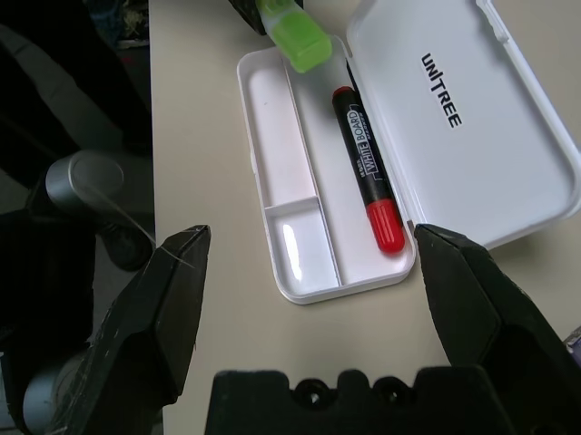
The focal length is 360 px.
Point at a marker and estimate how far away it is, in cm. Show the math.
Location: (366, 160)
Opposite edges: (355, 174), (383, 165)
Size in pixels = √((383 − 355)² + (174 − 165)²) = 29 px
Real size ≈ 1.9 cm
Depth = focal length × real size / size in pixels = 360 × 1.9 / 29 = 23.6 cm
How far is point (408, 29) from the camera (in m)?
0.230
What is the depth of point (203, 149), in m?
0.278
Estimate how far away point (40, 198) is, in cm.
40.6
